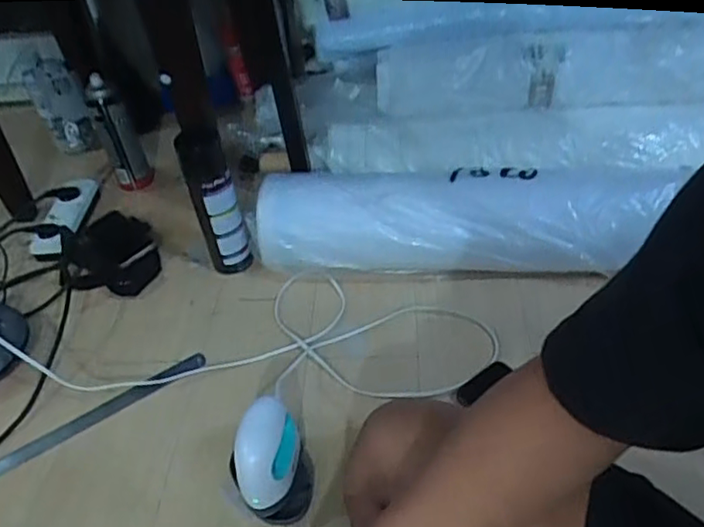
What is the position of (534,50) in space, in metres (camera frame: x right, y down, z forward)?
(0.293, -0.342, 0.986)

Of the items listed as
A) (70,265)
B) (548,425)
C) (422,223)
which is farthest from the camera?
(70,265)

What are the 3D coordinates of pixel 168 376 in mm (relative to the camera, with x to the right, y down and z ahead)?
(-249, 154, 833)

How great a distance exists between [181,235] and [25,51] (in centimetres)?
49.2

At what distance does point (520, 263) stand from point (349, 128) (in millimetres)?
372

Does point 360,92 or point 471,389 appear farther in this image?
point 360,92

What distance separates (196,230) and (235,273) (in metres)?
0.114

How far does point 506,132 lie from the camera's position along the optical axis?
97.0cm

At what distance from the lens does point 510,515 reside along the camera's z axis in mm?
454

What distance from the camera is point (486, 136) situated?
971mm

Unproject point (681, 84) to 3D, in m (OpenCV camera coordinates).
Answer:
(0.503, -0.274, 0.941)

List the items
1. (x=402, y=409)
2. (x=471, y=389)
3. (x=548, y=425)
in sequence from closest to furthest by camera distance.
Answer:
(x=548, y=425) < (x=402, y=409) < (x=471, y=389)

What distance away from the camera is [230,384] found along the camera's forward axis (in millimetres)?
830

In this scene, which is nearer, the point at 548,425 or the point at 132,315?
the point at 548,425

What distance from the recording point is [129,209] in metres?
1.151

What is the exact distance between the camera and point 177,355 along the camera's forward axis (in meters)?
0.866

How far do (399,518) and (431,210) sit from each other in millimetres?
481

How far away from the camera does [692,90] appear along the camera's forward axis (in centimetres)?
93.8

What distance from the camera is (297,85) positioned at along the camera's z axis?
1134mm

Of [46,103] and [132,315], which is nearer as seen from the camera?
[132,315]

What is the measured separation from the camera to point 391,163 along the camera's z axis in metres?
0.987

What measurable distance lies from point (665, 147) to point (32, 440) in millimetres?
978

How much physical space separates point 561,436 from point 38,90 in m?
1.187
